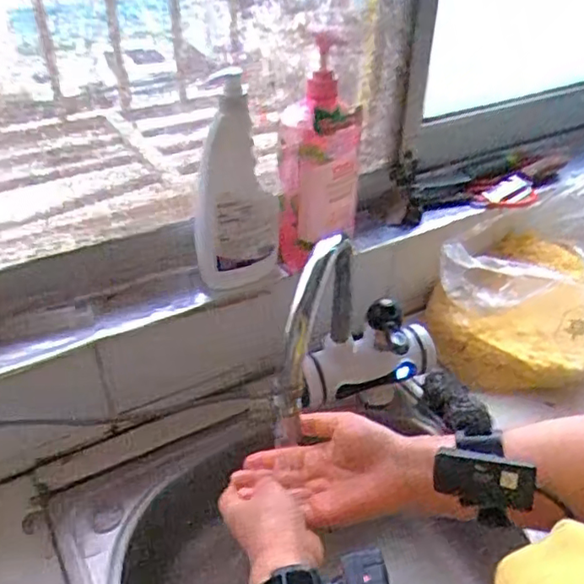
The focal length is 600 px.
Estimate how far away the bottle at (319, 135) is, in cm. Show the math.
Endpoints: (317, 30), (316, 243)
Actual span ≈ 24.0 cm
Span in the image = √((317 - 316)² + (243 - 30)²) = 213 px
Depth = focal length · actual span / span in the image = 600 · 24.0 / 213 = 67.6 cm
